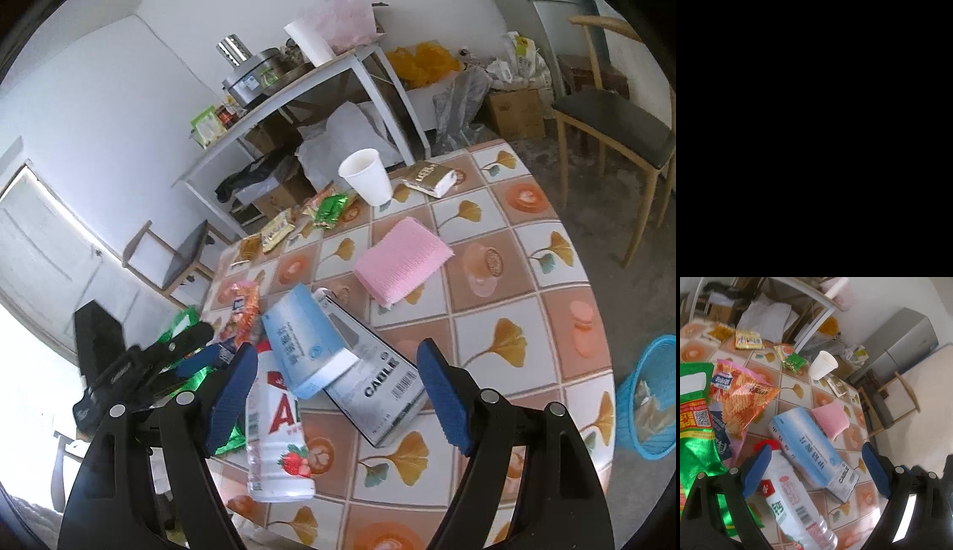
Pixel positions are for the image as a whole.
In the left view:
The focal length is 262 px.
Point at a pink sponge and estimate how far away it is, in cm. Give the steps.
Location: (402, 263)
Edges: (367, 291), (432, 233)
Size in the image = sqrt((432 - 367)**2 + (291 - 233)**2) = 87 px
Physical size ~ 10.8 cm
Distance from the camera = focal length * physical size / size in the image = 262 * 10.8 / 87 = 32.5 cm
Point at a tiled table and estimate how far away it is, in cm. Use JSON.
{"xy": [529, 297], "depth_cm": 21.2}
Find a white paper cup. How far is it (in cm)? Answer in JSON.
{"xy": [367, 174], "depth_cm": 38.1}
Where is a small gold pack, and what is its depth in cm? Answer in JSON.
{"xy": [427, 174], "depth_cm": 37.4}
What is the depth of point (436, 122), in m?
1.191
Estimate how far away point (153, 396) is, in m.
0.209
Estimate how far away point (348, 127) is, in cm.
126.8
